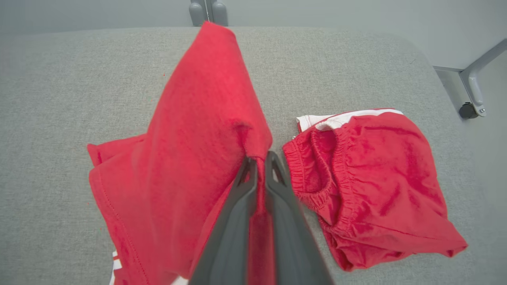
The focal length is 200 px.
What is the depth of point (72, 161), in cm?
22.8
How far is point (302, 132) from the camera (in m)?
0.23
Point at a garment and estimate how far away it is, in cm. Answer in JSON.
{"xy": [359, 158], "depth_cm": 22.3}
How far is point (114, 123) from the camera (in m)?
0.25
